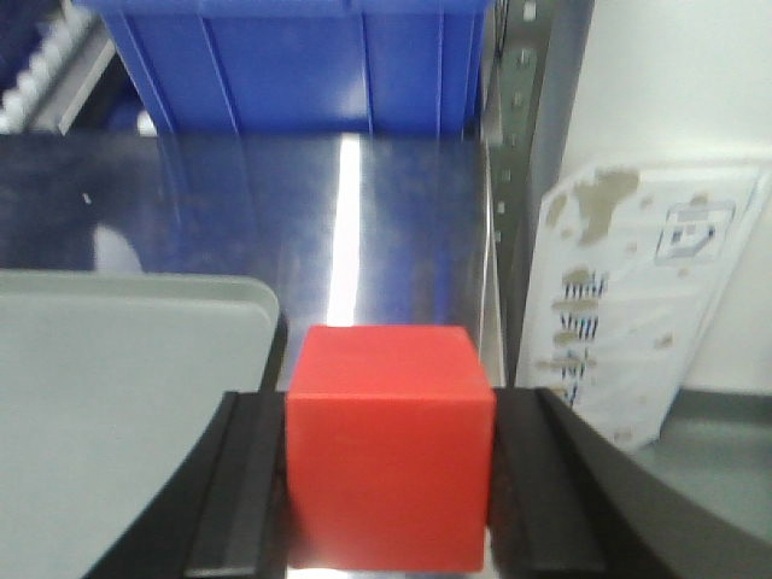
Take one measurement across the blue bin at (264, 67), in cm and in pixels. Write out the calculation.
Physical span ≈ 31.8 cm
Opposite edges: (128, 67), (478, 67)
Apparent span = 478 − 128 = 350 px
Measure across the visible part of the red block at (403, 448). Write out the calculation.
Physical span ≈ 3.3 cm
Opposite edges: (287, 448), (490, 448)
Apparent span = 490 − 287 = 203 px
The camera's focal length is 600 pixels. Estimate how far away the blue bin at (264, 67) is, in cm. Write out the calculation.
Distance = focal length × physical span / apparent span = 600 × 31.8 / 350 = 54.5 cm
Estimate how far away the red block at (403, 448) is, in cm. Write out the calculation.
Distance = focal length × physical span / apparent span = 600 × 3.3 / 203 = 9.8 cm
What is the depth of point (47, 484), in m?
0.327
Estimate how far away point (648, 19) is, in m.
0.690
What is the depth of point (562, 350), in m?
1.050
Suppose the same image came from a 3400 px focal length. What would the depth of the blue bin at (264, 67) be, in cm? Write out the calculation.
Distance = focal length × physical span / apparent span = 3400 × 31.8 / 350 = 308.9 cm
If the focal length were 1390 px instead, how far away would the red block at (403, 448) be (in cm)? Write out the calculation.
Distance = focal length × physical span / apparent span = 1390 × 3.3 / 203 = 22.6 cm
